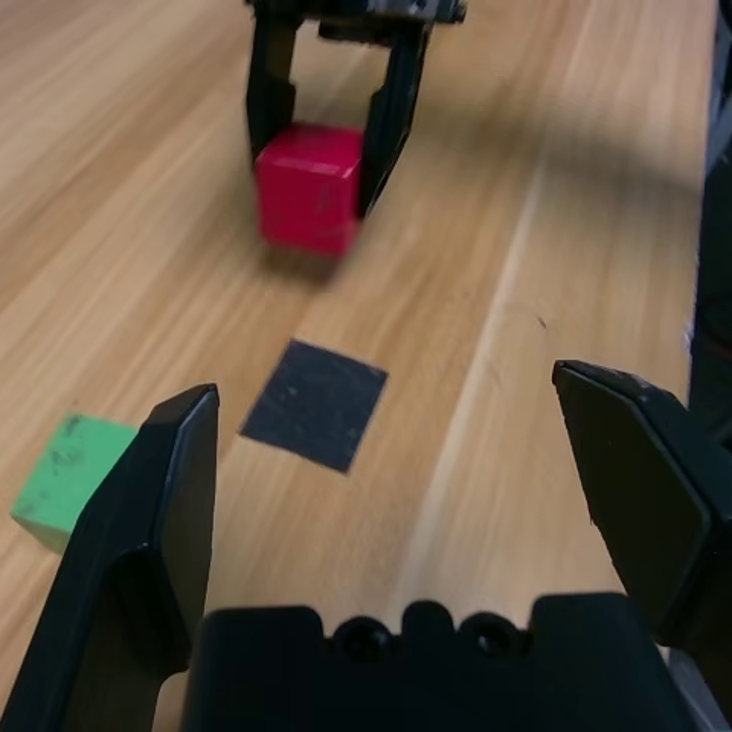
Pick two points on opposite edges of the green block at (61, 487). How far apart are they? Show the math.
Actual span ≈ 4.4 cm
Opposite edges: (32, 534), (103, 420)
Span in the image = √((103 − 32)² + (534 − 420)²) = 134 px
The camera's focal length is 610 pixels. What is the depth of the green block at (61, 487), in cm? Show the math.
Depth = focal length × actual span / span in the image = 610 × 4.4 / 134 = 20.0 cm
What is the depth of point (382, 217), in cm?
33.0
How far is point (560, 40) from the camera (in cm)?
43.8
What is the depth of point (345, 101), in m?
0.395
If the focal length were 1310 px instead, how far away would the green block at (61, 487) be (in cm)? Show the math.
Depth = focal length × actual span / span in the image = 1310 × 4.4 / 134 = 43.0 cm
